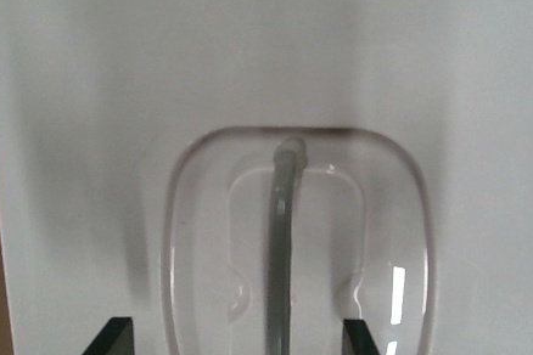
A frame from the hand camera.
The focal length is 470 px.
<question>Tell me if the recessed grey handle seen at (285, 279) is on the right or left side of the gripper as shown in the photo. Answer in JSON.</question>
<answer>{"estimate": "right"}</answer>
<question>To get the recessed grey handle seen at (285, 279) to the lid seen at (237, 35), which way does it have to go in the frame: down or up? Answer in JSON.</question>
<answer>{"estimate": "up"}</answer>
